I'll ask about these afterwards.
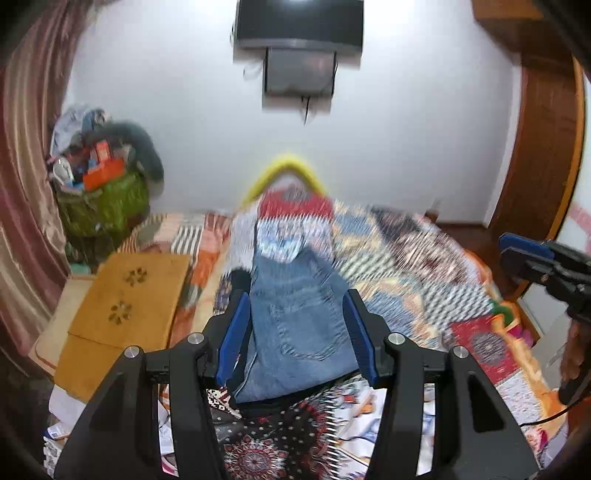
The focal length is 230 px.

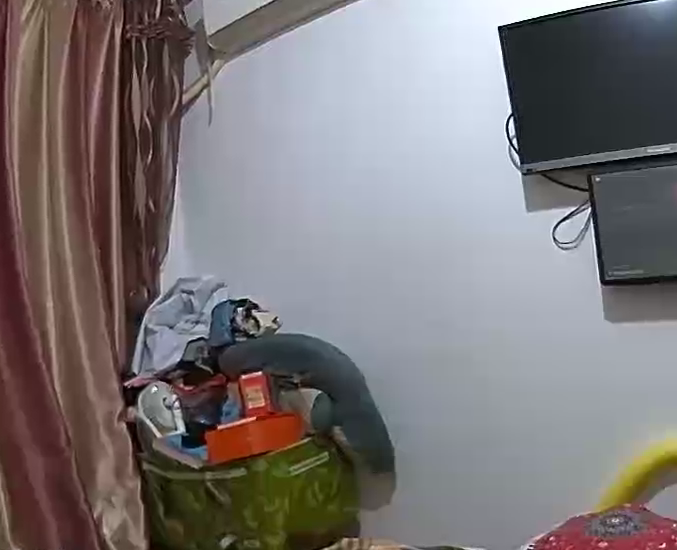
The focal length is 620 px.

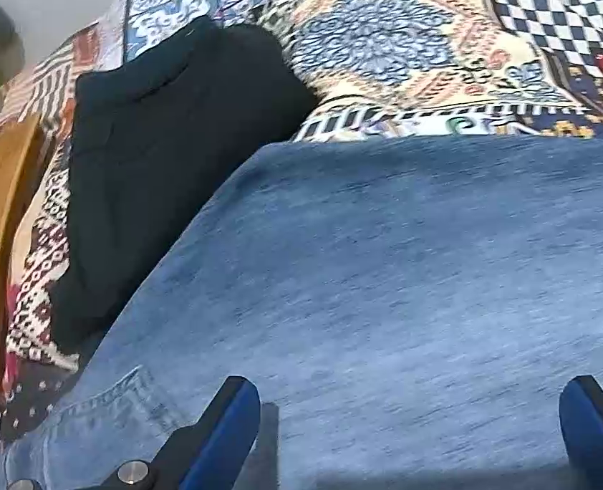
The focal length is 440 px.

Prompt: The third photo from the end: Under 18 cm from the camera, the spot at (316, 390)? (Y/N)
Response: N.

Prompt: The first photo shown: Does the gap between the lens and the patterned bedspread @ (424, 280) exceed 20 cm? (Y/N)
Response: Y.

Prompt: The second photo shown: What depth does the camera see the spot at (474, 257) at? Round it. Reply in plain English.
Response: The camera depth at the spot at (474, 257) is 170 cm.

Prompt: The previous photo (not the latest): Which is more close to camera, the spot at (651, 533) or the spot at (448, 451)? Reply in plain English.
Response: Of the spot at (651, 533) and the spot at (448, 451), the shallower in depth is the spot at (651, 533).

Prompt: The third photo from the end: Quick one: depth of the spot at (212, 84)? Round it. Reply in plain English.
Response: From the lens, the spot at (212, 84) is about 104 cm away.

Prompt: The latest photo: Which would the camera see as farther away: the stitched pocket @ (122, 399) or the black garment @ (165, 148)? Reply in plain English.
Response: Between the black garment @ (165, 148) and the stitched pocket @ (122, 399), the one that lies farther from the camera is the black garment.

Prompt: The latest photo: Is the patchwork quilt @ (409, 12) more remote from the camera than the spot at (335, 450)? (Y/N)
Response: Y.

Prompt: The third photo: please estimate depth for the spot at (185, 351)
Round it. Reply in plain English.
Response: From where the picture was taken, the spot at (185, 351) is about 16 cm away.

